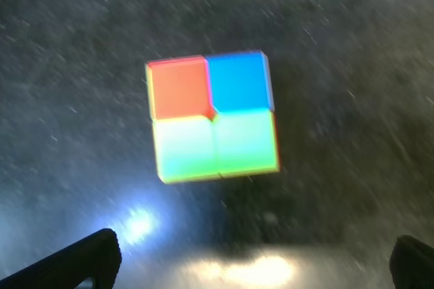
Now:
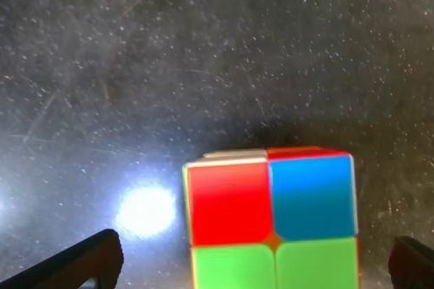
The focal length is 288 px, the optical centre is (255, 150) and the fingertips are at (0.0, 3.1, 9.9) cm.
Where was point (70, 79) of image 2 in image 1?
[63, 39]
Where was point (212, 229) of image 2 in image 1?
[167, 106]
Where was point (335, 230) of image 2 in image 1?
[254, 103]
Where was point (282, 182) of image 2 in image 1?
[217, 73]
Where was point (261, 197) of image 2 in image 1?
[202, 83]
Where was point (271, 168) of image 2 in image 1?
[209, 65]
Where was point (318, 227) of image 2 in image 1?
[243, 102]
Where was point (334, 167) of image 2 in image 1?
[253, 63]
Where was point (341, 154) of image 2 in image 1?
[257, 53]
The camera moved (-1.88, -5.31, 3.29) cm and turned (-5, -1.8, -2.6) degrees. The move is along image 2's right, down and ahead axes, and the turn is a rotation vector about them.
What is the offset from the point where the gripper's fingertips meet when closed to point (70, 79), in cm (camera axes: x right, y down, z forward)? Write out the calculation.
In image 1: (63, 39)
Lens distortion: small
Without the rotation = (63, 39) rotated by (5, 1.8, 2.6) degrees = (74, 3)
Parallax in y = 3 - 79 = -76 px
Pixels from centre = 3 - 150 = -147 px
Depth = (focal length * move down - pixels from centre * move ahead) / parallax = (288 * (-5.31) - (-147) * 3.29) / (-76) = (-1529.28 - (-483.63)) / (-76) = -1045.65 / (-76) = 13.8 cm
Right of the camera ~ -9.0 cm
Down from the camera ~ -3.5 cm
Offset = (right, down, depth) - fingertips = (-9.0, -3.5, 13.8) - (0.0, 3.1, 9.9) = (-9.0, -6.6, 3.9) cm
If I closed now, would that point be between the fingertips? no
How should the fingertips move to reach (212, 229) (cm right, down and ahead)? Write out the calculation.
In image 1: (167, 106)
Lens distortion: small
Without the rotation = (167, 106) rotated by (5, 1.8, 2.6) degrees = (178, 77)
Parallax in y = 77 - 229 = -152 px
Pixels from centre = 77 - 150 = -73 px
Depth = (focal length * move down - pixels from centre * move ahead) / parallax = (288 * (-5.31) - (-73) * 3.29) / (-152) = (-1529.28 - (-240.17)) / (-152) = -1289.11 / (-152) = 8.5 cm
Right of the camera = (x - centre x) * depth / focal length = (212 - 255) * 8.5 / 288 = -1.3 cm
Down from the camera = (y - centre y) * depth / focal length = (229 - 150) * 8.5 / 288 = 2.3 cm
Offset = (right, down, depth) - fingertips = (-1.3, 2.3, 8.5) - (0.0, 3.1, 9.9) = (-1.3, -0.8, -1.4) cm
If I closed now, would that point be between the fingertips? maybe
